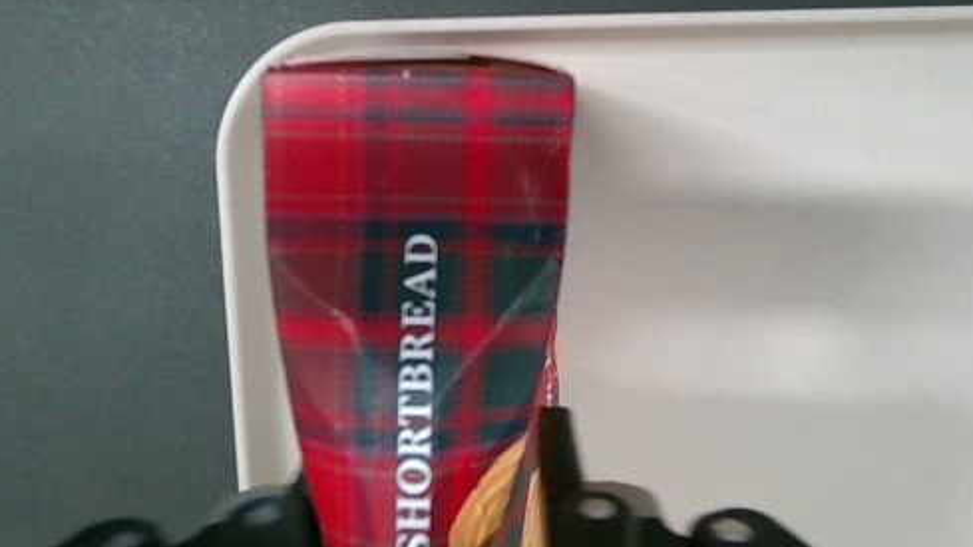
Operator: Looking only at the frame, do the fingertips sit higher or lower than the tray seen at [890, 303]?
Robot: lower
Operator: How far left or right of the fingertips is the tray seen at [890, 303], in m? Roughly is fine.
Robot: right: 0.12 metres
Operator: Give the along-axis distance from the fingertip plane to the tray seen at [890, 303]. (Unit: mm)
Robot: about 46 millimetres
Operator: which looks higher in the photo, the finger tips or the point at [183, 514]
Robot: the finger tips
